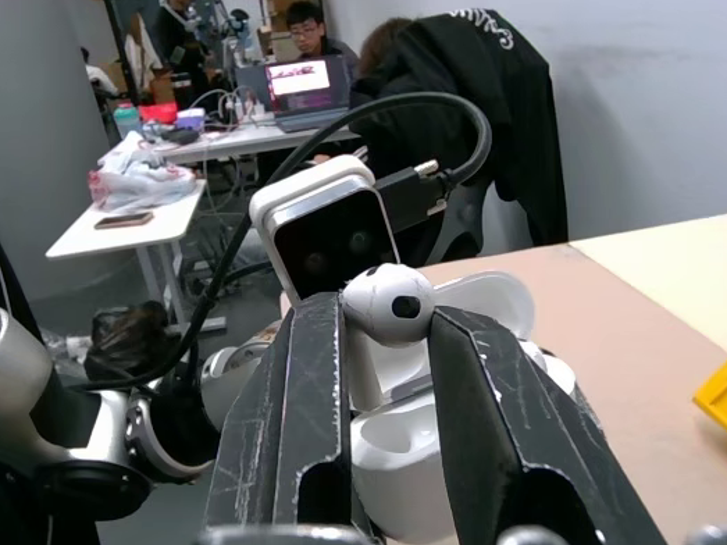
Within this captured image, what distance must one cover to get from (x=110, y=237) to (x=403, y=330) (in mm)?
1535

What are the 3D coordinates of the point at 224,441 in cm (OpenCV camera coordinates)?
(-1.6, 2.0, 6.2)

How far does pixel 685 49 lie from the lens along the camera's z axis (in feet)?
3.201

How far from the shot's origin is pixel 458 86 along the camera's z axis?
1203mm

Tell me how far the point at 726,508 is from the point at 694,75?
0.872 m

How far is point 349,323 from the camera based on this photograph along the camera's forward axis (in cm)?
10.3

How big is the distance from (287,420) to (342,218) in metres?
0.133

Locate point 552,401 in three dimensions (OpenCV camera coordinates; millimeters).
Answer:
(23, 16, 68)

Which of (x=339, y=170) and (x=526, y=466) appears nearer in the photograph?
(x=526, y=466)

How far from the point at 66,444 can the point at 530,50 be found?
4.143ft

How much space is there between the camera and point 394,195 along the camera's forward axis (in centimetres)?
21.6

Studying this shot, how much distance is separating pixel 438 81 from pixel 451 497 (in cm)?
118.6

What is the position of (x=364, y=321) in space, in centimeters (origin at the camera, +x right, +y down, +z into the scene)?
(0.0, 0.9, 9.9)

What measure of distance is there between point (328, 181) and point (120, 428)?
23.6 cm

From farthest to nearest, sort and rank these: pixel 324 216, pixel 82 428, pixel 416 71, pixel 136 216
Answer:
pixel 136 216 > pixel 416 71 > pixel 82 428 > pixel 324 216

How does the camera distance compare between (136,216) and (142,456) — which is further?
(136,216)

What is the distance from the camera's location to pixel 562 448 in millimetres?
62

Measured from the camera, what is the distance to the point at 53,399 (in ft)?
0.986

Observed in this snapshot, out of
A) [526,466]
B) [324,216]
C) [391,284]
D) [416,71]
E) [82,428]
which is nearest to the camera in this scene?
[526,466]

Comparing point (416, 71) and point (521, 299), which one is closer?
point (521, 299)

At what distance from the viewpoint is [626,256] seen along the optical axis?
68.6cm

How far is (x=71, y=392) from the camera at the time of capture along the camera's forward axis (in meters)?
0.317

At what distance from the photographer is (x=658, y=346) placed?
0.500m
